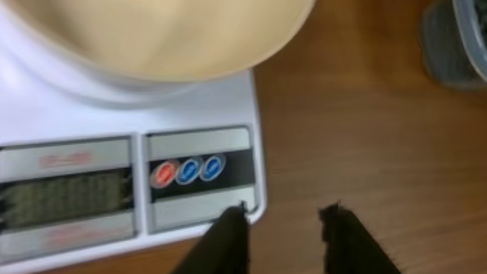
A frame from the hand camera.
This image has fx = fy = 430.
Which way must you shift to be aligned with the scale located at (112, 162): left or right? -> left
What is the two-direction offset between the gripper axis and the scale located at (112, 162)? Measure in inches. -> 3.9 to the left / 2.9 down
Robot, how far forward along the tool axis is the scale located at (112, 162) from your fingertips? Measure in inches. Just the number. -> 4.7
